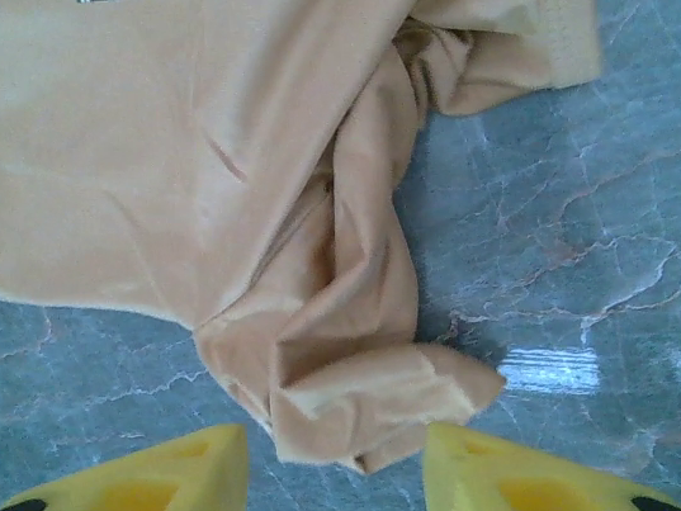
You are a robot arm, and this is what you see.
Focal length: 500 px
(1) What depth would a depth sensor at the camera report for pixel (216, 497)?
Solution: 7.1 centimeters
(2) What depth would a depth sensor at the camera report for pixel (609, 331)?
Solution: 18.1 centimeters
(3) What depth would a depth sensor at the camera report for pixel (431, 460)?
Solution: 8.7 centimeters
(4) What depth would a depth sensor at the camera report for pixel (544, 155)?
Solution: 17.5 centimeters
(5) What depth would a depth sensor at the camera report for pixel (48, 141)?
Solution: 24.6 centimeters
(6) What depth would a depth sensor at the camera report for pixel (299, 425)?
Solution: 18.2 centimeters
(7) Please report the distance between the lens and pixel (187, 307).
Solution: 23.9 centimeters
